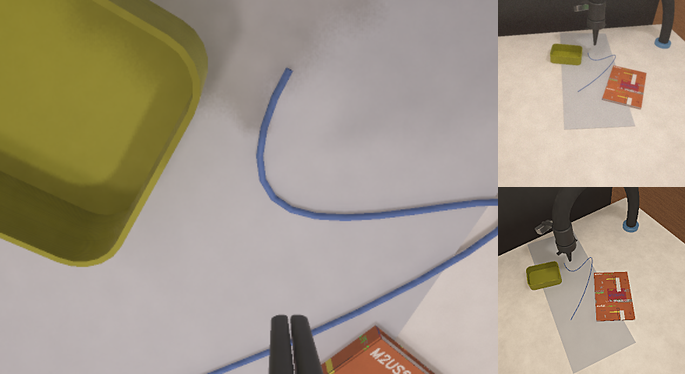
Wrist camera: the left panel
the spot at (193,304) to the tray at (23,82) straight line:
14cm
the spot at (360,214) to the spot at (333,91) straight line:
7cm
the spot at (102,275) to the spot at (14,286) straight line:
5cm
